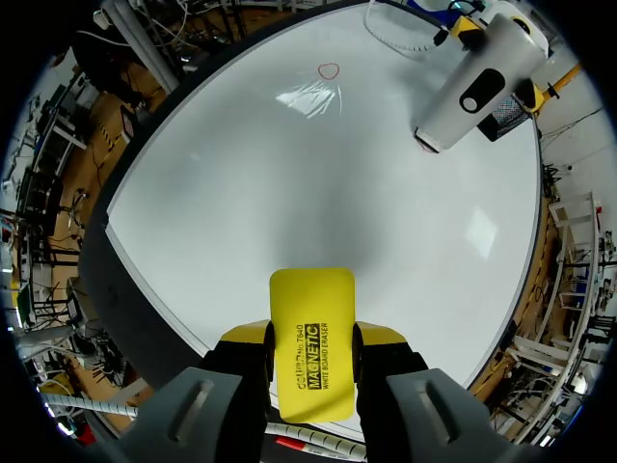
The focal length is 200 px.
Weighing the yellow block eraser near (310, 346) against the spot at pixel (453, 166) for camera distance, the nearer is the yellow block eraser near (310, 346).
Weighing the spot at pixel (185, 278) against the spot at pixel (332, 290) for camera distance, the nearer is the spot at pixel (332, 290).
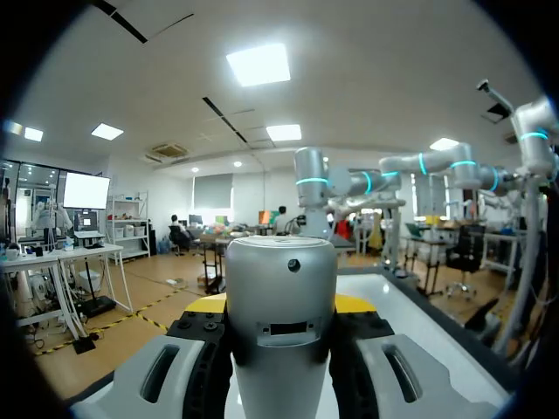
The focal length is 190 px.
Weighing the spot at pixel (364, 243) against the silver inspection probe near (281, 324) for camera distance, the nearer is the silver inspection probe near (281, 324).
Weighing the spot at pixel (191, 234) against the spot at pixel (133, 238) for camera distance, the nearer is the spot at pixel (133, 238).
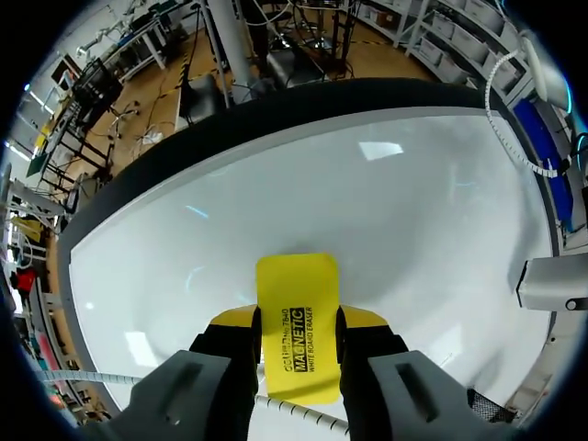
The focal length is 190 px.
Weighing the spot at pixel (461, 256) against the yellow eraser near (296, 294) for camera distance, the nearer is the yellow eraser near (296, 294).
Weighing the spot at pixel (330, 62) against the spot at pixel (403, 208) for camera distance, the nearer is the spot at pixel (403, 208).
